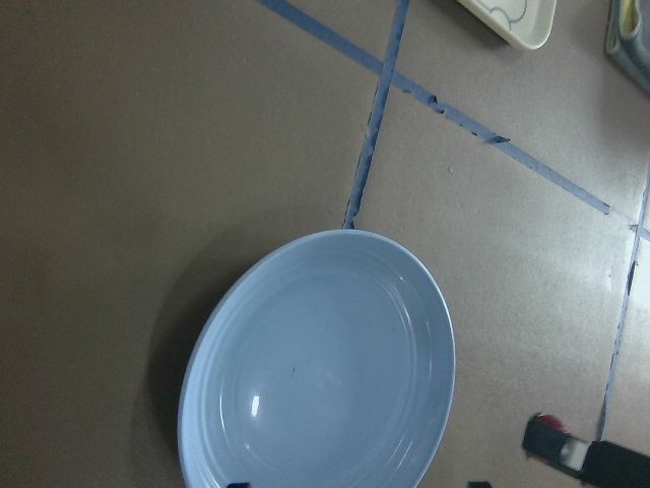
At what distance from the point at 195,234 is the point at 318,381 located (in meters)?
0.127

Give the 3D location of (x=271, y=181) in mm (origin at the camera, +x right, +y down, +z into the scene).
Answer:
(-33, -40, 290)

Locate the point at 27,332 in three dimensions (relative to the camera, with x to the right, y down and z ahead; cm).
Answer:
(-14.2, 4.1, 22.4)

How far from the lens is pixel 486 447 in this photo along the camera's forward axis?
1.370ft

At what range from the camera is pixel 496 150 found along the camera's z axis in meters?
0.402

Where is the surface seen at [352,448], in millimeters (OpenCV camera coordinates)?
(19, 141, 330)

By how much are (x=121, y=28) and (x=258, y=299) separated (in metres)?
0.159

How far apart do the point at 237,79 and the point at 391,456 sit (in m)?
0.277

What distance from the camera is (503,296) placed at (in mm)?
418

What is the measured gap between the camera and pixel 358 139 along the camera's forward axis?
32.3 centimetres

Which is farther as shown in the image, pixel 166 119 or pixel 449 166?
pixel 449 166

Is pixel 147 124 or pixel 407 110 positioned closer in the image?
pixel 147 124

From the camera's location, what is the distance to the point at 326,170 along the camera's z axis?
31.1 cm

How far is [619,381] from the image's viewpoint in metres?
0.542

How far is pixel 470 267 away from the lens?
0.393 m

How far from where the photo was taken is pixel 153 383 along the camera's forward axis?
0.257 meters

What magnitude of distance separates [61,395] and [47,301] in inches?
1.89

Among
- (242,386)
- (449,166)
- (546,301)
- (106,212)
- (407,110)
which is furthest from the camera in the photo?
(546,301)

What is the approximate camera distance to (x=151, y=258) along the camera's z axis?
0.254 meters

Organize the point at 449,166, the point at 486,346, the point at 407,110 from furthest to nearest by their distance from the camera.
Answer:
the point at 486,346 → the point at 449,166 → the point at 407,110

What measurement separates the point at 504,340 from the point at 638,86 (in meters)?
0.343

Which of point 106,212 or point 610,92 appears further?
point 610,92
